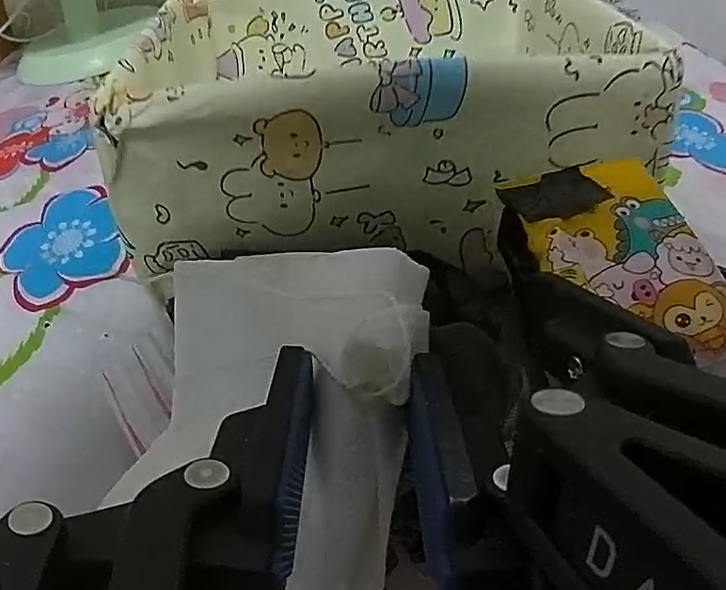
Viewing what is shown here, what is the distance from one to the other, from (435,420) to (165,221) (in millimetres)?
118

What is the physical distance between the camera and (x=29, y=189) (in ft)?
1.011

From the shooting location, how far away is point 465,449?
8.9 cm

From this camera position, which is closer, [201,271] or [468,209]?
[201,271]

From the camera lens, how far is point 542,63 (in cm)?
15.6

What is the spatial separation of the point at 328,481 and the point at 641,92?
15.0 centimetres

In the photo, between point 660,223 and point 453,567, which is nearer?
point 453,567

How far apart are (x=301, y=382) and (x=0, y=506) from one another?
0.448 feet

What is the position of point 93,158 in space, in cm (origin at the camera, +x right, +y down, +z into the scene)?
(-16.9, -8.1, 32.7)

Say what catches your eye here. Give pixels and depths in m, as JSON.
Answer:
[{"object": "white tissue pack", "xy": [351, 484], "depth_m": 0.114}, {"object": "pale green fabric bin", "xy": [393, 140], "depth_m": 0.169}]

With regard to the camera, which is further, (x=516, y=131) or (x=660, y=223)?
(x=516, y=131)

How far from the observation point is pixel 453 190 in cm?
18.4

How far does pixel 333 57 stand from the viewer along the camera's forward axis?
0.287 metres

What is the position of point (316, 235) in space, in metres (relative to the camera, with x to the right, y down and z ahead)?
(-0.015, -0.019, 0.188)

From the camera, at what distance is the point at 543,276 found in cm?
13.0

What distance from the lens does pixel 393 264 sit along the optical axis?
0.138 meters

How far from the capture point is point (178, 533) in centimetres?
6.9

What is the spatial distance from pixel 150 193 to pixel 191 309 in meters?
0.045
